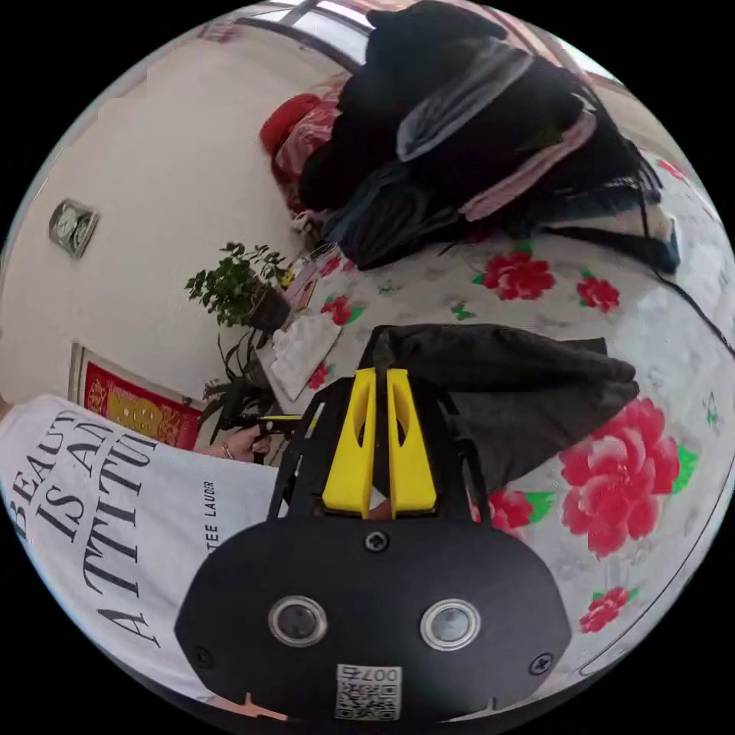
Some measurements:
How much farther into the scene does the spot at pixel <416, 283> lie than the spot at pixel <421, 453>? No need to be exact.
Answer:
The spot at pixel <416, 283> is more remote from the camera than the spot at pixel <421, 453> by 0.39 m.
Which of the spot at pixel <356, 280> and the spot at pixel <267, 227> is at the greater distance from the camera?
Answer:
Depth comparison of the spot at pixel <356, 280> and the spot at pixel <267, 227>: the farther is the spot at pixel <267, 227>.
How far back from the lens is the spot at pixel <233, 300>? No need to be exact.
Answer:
The distance between the camera and the spot at pixel <233, 300> comes out to 0.68 m.
